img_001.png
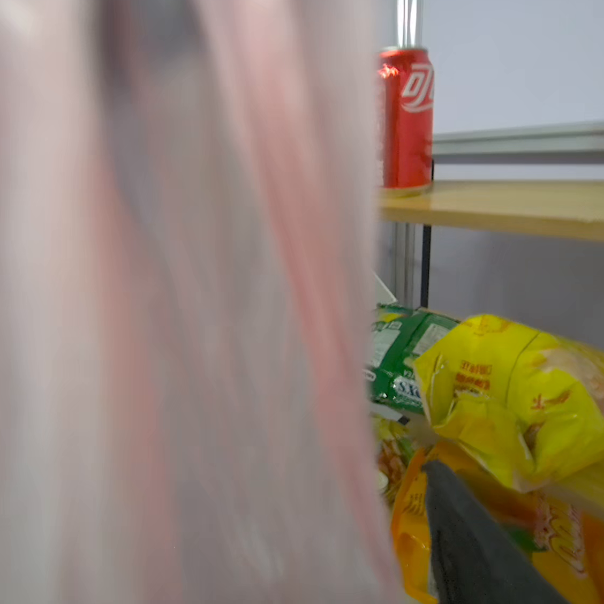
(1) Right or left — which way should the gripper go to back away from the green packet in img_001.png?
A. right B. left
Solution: B
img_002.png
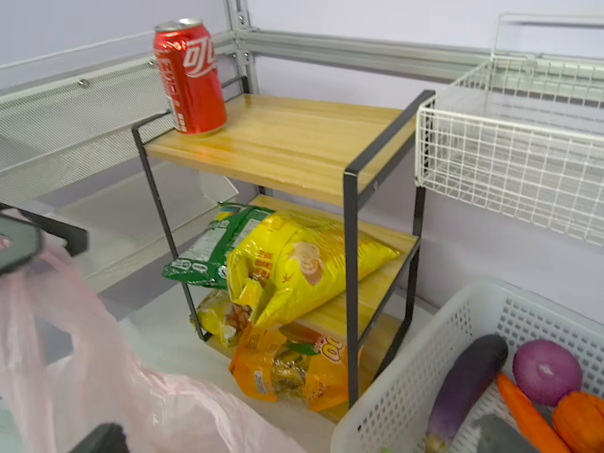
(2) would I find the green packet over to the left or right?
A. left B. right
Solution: A
